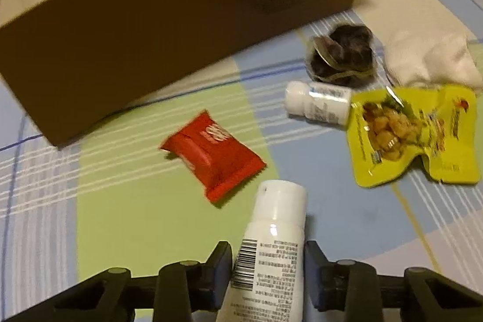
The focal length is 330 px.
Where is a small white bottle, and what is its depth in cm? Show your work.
Position in the image: (317, 101)
Endpoints: (285, 95), (350, 108)
Size in the image = sqrt((350 - 285)^2 + (108 - 95)^2) = 66 px
Physical size: about 4.7 cm
Distance = focal length * physical size / size in the image = 330 * 4.7 / 66 = 23.5 cm
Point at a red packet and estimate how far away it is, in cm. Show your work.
Position in the image: (217, 159)
Endpoints: (194, 173), (232, 136)
Size in the image = sqrt((232 - 194)^2 + (173 - 136)^2) = 53 px
Physical size: about 3.5 cm
Distance = focal length * physical size / size in the image = 330 * 3.5 / 53 = 21.8 cm
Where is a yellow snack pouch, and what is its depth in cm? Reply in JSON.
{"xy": [434, 127], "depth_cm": 21.3}
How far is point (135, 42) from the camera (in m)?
0.214
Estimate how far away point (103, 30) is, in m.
0.190
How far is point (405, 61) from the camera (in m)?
0.253
